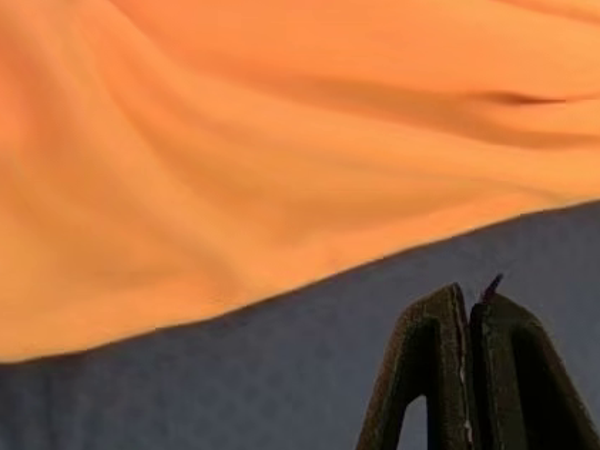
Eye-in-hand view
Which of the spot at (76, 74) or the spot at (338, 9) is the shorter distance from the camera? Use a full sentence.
Out of the spot at (76, 74) and the spot at (338, 9), closest to the camera is the spot at (76, 74).
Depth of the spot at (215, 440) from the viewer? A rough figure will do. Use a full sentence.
Judging by eye, the spot at (215, 440) is 10in from the camera.
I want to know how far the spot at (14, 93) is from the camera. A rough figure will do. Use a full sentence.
Along the camera's viewing axis, the spot at (14, 93) is 8in out.
